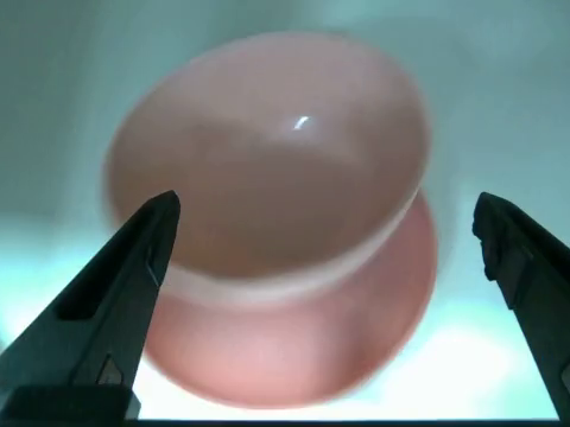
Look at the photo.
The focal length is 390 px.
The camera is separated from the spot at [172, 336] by 188 millimetres.
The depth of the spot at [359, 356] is 161 millimetres.
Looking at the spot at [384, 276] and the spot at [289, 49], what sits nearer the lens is the spot at [384, 276].
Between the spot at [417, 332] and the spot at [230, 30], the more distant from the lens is the spot at [230, 30].
